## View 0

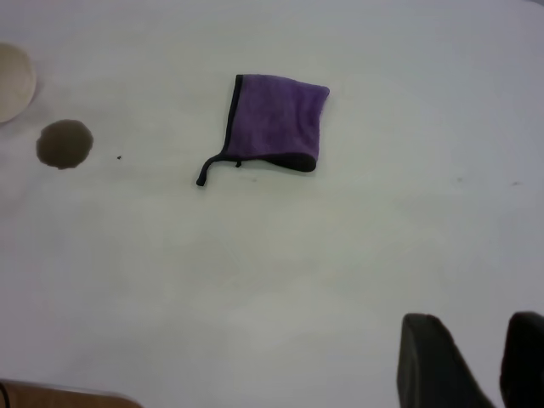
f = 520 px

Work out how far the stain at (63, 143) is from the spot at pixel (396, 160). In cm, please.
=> 36.7cm
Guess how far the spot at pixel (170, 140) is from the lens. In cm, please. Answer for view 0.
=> 57.8cm
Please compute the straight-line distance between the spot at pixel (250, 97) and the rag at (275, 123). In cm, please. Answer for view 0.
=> 4.9cm
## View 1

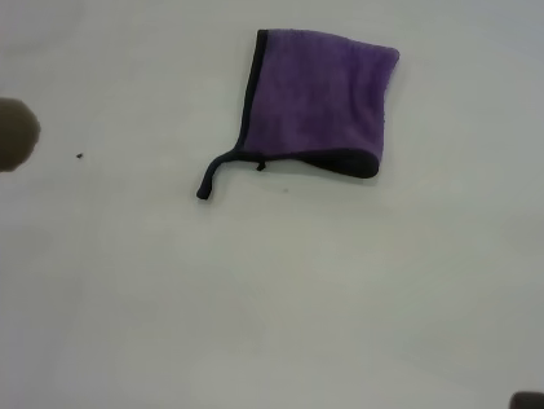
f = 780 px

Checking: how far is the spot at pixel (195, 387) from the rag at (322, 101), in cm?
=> 22.8cm
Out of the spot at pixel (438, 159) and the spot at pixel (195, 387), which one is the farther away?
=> the spot at pixel (438, 159)
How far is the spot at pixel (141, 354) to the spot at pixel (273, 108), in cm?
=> 20.4cm
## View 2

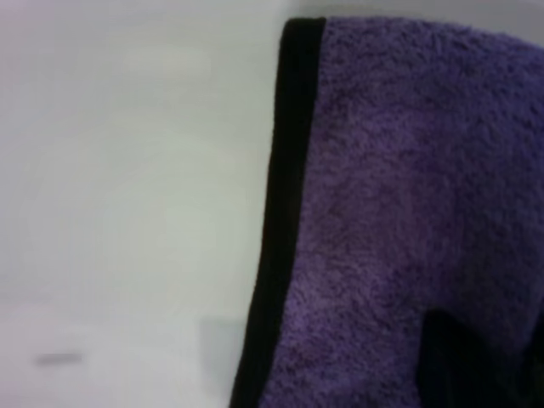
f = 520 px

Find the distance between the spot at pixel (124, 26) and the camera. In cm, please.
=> 12.1cm
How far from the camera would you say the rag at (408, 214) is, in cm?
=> 12.1cm
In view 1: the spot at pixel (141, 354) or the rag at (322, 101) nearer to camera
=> the spot at pixel (141, 354)
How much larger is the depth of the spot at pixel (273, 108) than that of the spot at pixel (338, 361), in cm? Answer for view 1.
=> 9.1cm
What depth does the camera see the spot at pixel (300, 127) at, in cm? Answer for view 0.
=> 57.6cm
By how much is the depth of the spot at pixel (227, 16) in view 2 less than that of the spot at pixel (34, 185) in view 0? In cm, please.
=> 42.8cm
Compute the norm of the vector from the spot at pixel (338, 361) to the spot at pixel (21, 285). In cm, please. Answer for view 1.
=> 21.3cm
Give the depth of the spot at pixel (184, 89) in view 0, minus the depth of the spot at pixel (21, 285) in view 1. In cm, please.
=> 9.2cm
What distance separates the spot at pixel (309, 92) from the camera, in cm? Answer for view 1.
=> 58.7cm
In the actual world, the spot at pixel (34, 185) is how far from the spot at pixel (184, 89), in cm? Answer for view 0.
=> 19.9cm
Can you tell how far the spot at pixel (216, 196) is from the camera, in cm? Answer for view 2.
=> 12.9cm
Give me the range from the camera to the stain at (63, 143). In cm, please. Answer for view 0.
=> 57.3cm
